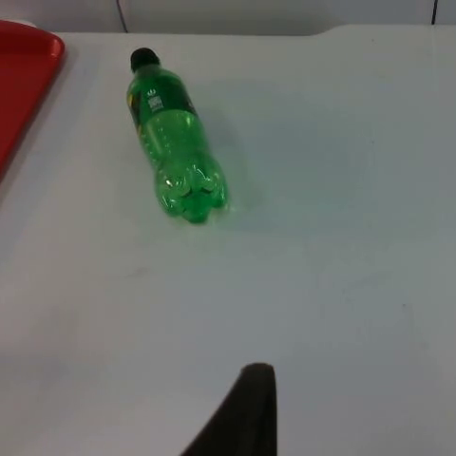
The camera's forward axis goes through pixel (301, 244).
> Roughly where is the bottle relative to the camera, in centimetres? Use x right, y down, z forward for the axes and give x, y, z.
(-9.6, -5.8, 50.0)
